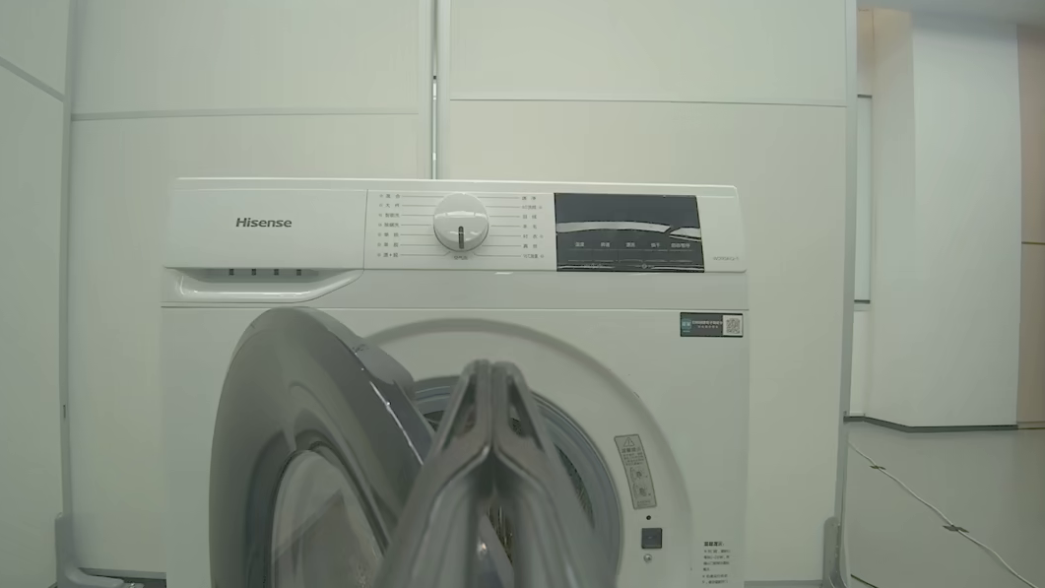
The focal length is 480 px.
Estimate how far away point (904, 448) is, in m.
2.44
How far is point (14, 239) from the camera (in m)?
0.89
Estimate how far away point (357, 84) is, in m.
1.01
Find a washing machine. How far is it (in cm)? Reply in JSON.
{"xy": [571, 281], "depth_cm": 46.4}
